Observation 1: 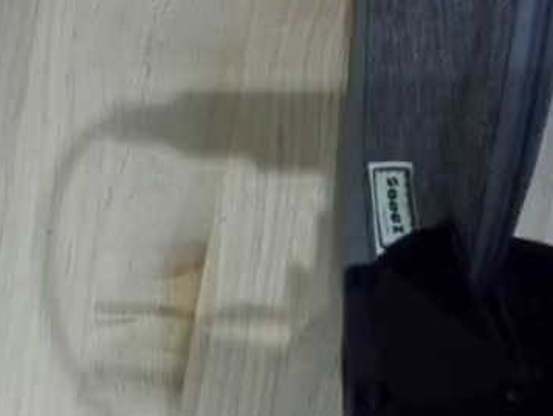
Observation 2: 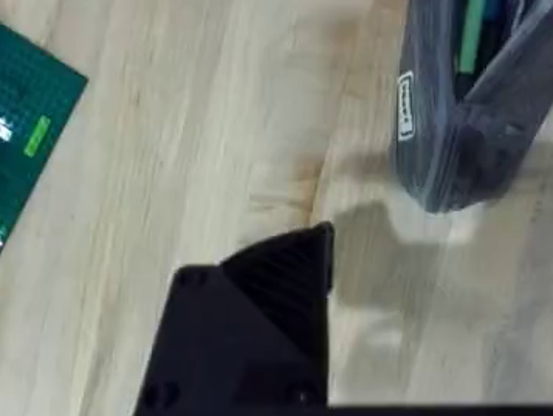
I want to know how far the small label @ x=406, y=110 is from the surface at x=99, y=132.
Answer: 9.2 in
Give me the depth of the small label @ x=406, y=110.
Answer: 12.7 in
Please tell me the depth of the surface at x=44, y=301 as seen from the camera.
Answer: 17.7 in
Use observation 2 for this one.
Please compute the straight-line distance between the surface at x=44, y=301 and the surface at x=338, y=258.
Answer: 9.2 in
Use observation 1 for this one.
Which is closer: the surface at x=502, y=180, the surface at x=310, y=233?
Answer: The surface at x=502, y=180
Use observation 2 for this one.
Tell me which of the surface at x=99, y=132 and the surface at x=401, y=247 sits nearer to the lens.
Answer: The surface at x=401, y=247
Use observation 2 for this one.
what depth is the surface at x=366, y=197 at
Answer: 14.5 in
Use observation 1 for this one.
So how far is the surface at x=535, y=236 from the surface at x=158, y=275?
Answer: 7.1 in
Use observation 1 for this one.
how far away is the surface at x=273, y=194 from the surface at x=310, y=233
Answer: 1.0 in
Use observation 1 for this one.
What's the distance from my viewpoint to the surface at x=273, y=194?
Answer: 10.4 in
